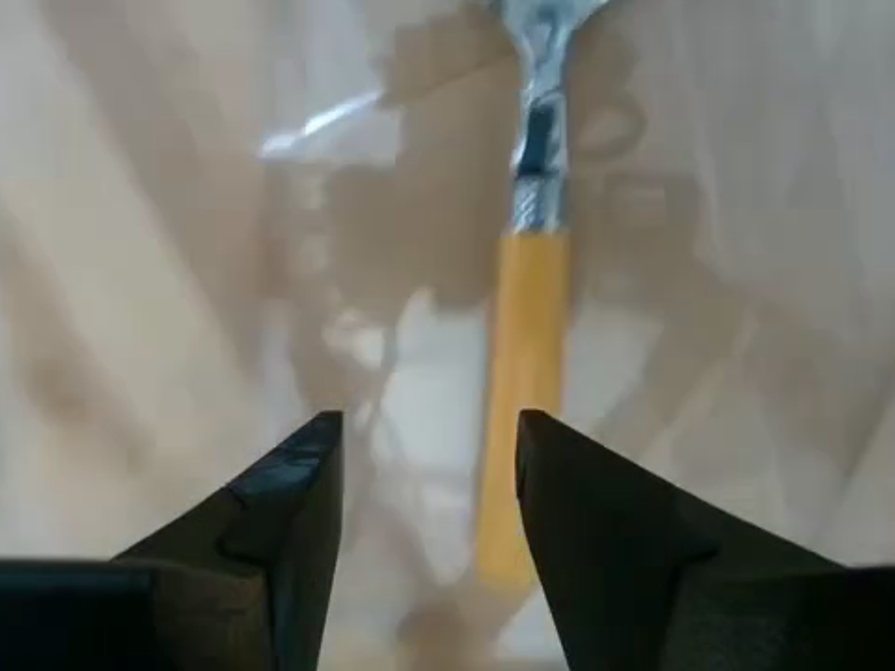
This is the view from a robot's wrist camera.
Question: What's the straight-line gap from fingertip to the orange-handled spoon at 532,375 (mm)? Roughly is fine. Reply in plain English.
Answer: Straight-line range from the fingertips to the orange-handled spoon at 532,375: 41 millimetres.

